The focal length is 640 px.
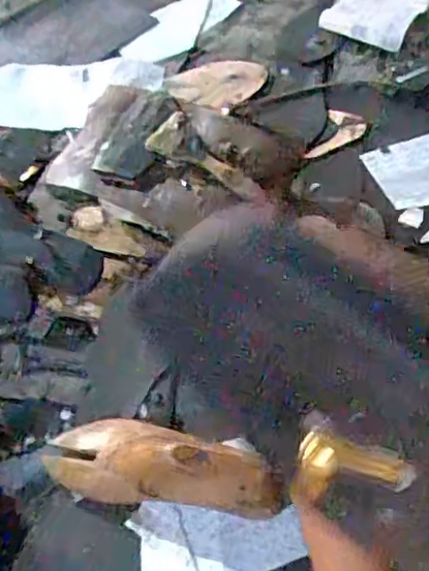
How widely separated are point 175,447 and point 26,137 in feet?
1.868

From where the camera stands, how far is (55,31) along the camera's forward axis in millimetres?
1062

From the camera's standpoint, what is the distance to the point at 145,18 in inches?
41.65

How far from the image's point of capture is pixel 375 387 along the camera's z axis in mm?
662

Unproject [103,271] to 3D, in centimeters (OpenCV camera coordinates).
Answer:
(-12.6, -1.7, 76.3)

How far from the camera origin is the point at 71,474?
62.3 centimetres

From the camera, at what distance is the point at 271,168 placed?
0.737 metres

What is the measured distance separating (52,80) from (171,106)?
1.060 ft

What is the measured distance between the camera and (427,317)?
672 millimetres

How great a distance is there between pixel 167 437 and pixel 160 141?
327 mm

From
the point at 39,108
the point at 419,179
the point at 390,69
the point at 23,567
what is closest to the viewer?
the point at 23,567

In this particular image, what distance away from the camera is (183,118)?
29.10 inches

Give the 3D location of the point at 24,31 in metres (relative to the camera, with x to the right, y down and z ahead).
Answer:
(-0.303, -0.411, 1.085)

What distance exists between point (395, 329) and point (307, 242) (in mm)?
139

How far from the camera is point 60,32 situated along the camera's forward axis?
105.7 centimetres

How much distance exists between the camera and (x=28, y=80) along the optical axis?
3.327 ft

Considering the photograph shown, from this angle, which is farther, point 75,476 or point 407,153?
point 407,153

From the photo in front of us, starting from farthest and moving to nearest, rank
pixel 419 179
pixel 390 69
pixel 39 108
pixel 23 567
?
1. pixel 39 108
2. pixel 390 69
3. pixel 419 179
4. pixel 23 567

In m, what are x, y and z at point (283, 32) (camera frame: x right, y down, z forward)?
(0.110, -0.396, 1.000)

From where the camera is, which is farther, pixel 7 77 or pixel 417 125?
pixel 7 77

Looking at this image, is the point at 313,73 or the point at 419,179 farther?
the point at 313,73

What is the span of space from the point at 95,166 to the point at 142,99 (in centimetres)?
10.7

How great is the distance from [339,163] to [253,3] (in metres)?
0.414
